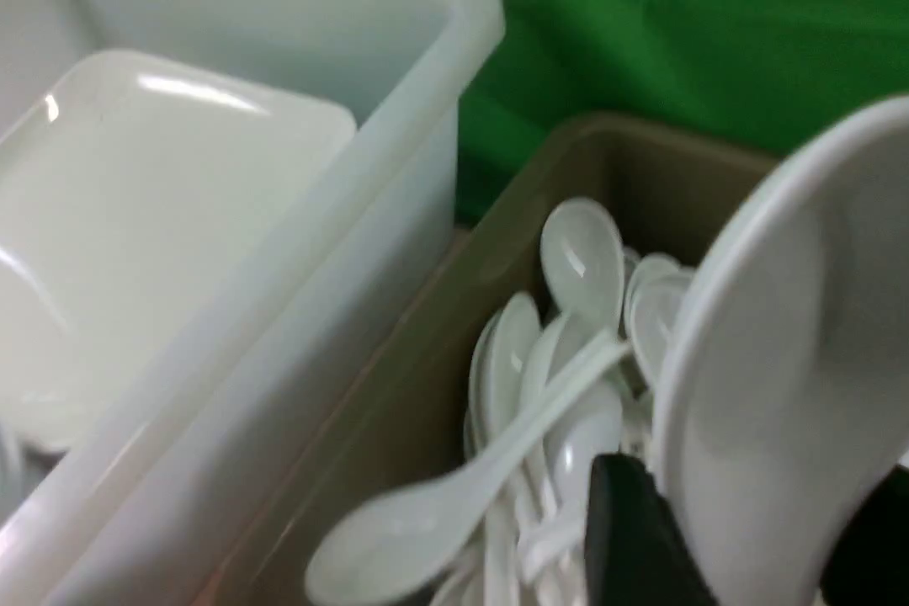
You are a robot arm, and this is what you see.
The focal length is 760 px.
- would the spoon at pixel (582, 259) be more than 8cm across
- No
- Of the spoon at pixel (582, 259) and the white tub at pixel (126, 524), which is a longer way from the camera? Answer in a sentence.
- Comparing how far the spoon at pixel (582, 259) and the white tub at pixel (126, 524) are from the camera, the farther is the spoon.
